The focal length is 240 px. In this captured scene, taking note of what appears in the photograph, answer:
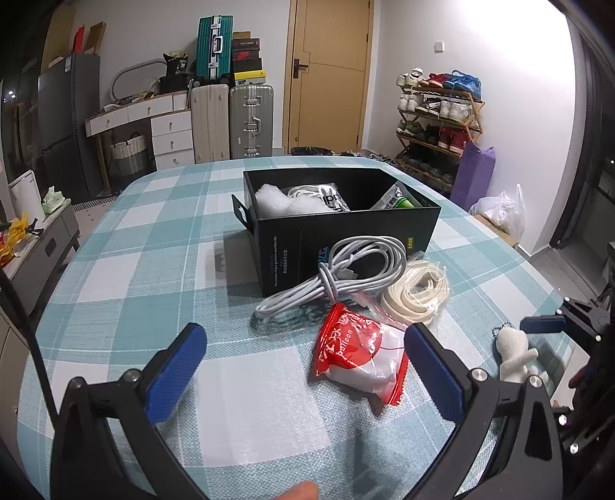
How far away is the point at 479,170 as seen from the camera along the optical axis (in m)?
1.07

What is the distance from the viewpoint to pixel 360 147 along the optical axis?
2550 mm

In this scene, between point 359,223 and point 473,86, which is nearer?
point 359,223

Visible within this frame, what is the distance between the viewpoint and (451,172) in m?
1.31

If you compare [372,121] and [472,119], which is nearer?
[472,119]

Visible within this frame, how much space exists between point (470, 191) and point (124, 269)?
1.58 m

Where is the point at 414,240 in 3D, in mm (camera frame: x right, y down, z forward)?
(106, -15, 216)

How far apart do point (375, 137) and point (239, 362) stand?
8.883ft

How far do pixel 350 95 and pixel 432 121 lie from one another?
111.4 centimetres

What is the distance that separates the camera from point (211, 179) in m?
0.44

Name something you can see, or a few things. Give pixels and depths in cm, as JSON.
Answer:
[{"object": "tablecloth", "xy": [135, 269], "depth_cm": 20.7}]

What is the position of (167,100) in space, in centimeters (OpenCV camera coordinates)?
(-106.1, -118.2, 128.3)

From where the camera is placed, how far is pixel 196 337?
3.88 inches

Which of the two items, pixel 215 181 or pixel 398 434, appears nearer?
pixel 398 434

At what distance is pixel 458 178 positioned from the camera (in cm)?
118.8

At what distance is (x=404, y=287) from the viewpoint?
187 millimetres

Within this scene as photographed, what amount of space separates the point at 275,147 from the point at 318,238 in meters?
2.40

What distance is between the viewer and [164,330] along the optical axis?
157 mm
